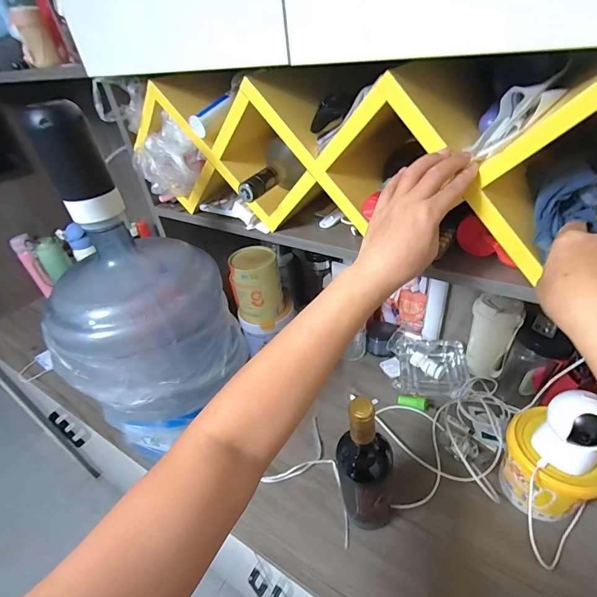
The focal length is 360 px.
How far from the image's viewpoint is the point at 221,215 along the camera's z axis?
2.075 feet

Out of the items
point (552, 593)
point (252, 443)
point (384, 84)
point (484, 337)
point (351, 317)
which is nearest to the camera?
point (252, 443)

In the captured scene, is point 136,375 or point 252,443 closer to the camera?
point 252,443

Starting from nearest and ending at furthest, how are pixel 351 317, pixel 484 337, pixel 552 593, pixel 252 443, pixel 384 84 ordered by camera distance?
pixel 252 443
pixel 351 317
pixel 384 84
pixel 552 593
pixel 484 337

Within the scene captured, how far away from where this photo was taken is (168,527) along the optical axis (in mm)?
226

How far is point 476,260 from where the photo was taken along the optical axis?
0.450 meters

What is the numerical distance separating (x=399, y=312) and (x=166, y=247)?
556mm

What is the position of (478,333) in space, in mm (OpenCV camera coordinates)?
(365, 72, 715)

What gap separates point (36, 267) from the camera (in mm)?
1151

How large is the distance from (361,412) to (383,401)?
391 millimetres

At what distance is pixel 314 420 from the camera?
28.70 inches

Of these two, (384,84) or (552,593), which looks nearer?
(384,84)

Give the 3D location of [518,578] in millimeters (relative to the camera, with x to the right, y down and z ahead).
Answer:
(309, 393, 478)

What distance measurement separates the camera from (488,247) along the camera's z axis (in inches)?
17.15

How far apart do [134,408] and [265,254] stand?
386 millimetres

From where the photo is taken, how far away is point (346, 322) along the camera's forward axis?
0.324 m

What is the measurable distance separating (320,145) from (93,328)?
1.203 feet

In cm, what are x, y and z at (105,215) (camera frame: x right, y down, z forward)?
(-24.8, -10.6, 47.3)

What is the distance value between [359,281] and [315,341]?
7.1cm

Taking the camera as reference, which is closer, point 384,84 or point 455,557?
point 384,84

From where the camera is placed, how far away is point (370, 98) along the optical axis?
0.384 meters

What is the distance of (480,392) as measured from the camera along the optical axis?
72.6 centimetres

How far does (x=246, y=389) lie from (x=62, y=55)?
767mm
